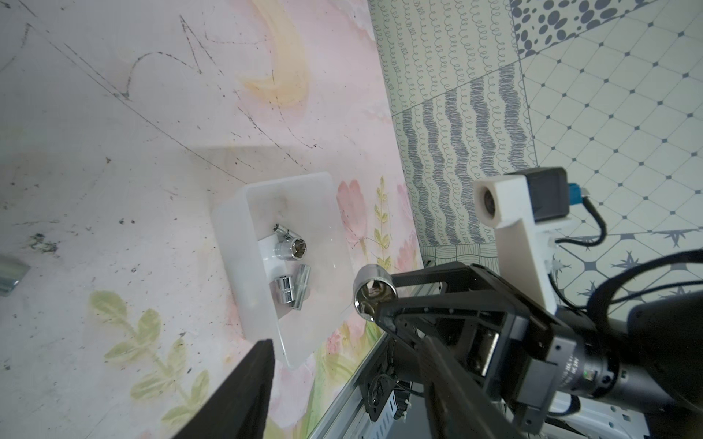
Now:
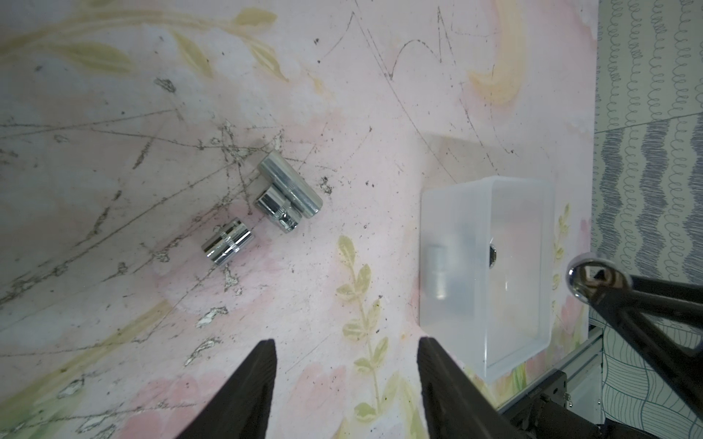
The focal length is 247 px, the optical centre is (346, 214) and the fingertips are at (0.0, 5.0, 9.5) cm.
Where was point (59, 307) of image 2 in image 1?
out of view
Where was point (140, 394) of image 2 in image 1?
out of view
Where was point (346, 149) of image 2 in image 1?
[70, 192]
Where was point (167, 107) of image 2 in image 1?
out of view
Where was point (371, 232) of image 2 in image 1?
[146, 273]
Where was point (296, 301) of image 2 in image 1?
[28, 401]
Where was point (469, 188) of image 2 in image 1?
[236, 199]
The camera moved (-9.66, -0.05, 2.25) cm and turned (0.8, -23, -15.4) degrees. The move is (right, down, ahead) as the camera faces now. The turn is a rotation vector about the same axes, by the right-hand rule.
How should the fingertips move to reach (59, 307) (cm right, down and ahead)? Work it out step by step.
Same point in image 1: out of view, so can't triangulate
Estimated depth ≈ 12.0 cm
Right of the camera ≈ -14.0 cm
Down from the camera ≈ 4.3 cm
From the fingertips = (right, down, depth) - fingertips = (-14.0, 4.3, 12.0) - (0.0, 5.0, 9.5) = (-14.0, -0.7, 2.5) cm
Is that point where the fingertips would close? no
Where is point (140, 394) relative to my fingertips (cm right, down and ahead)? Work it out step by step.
Same point in image 1: out of view, so can't triangulate
Estimated depth ≈ 13.7 cm
Right of the camera ≈ -11.5 cm
Down from the camera ≈ 9.5 cm
From the fingertips = (right, down, depth) - fingertips = (-11.5, 9.5, 13.7) - (0.0, 5.0, 9.5) = (-11.5, 4.5, 4.2) cm
Is that point where the fingertips would close? no
